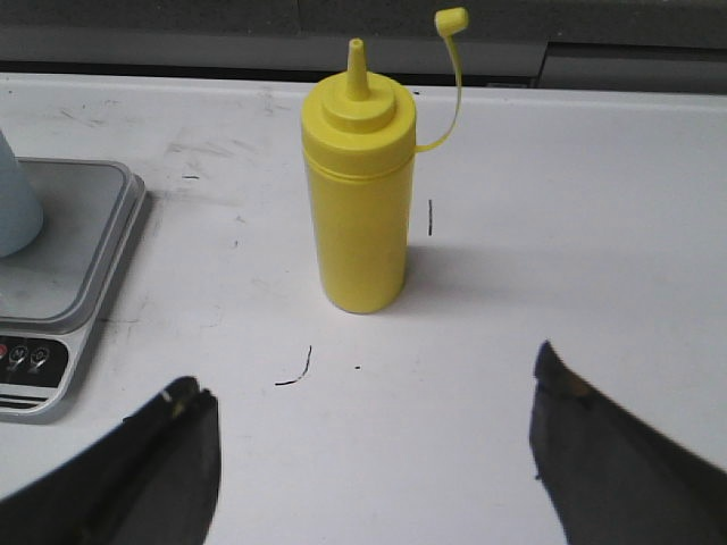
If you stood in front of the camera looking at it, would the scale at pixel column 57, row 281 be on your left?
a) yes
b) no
b) no
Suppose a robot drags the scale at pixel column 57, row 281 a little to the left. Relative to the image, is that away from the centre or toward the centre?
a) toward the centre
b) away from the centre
b) away from the centre
